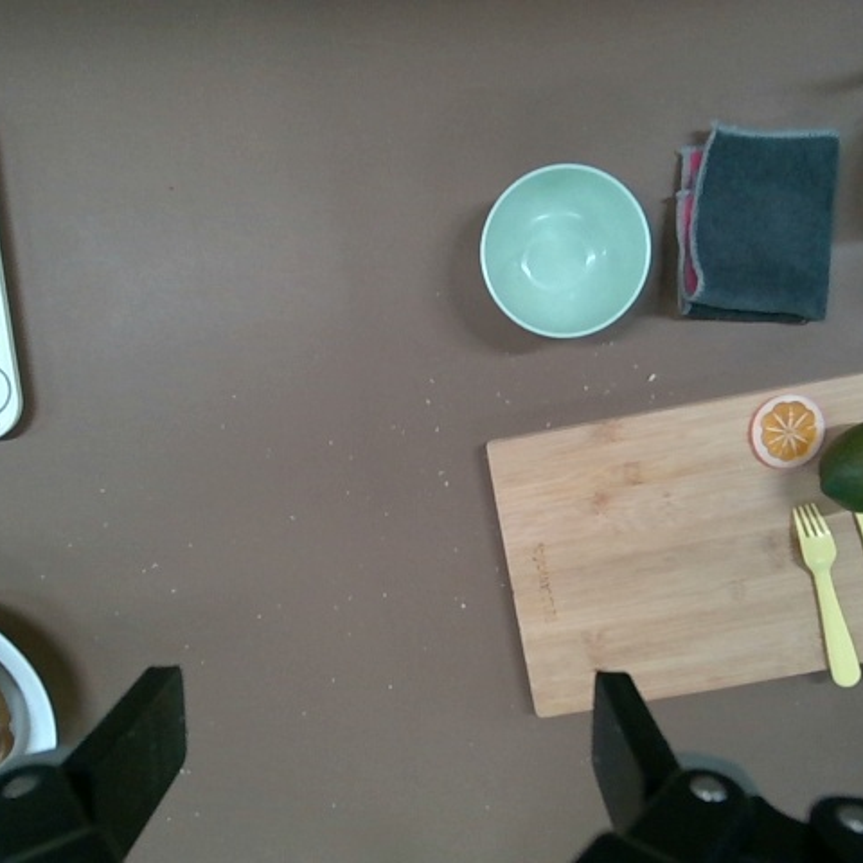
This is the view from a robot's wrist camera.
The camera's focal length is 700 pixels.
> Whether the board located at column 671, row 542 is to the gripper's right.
Yes.
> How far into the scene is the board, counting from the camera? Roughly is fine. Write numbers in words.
Fifty-six centimetres.
